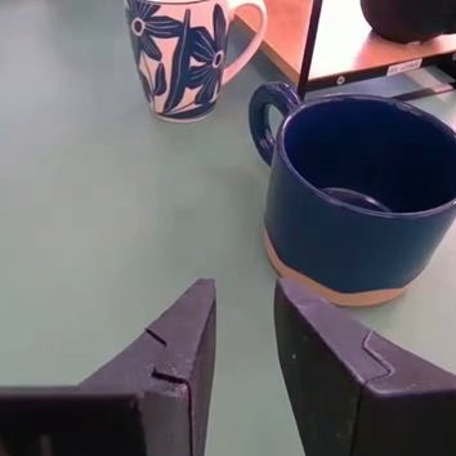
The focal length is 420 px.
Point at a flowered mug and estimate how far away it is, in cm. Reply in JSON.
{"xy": [178, 27], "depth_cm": 30.4}
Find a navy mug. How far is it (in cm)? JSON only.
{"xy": [372, 162], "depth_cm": 28.3}
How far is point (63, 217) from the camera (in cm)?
30.1
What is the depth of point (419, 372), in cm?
6.2
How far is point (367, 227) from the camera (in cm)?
20.1
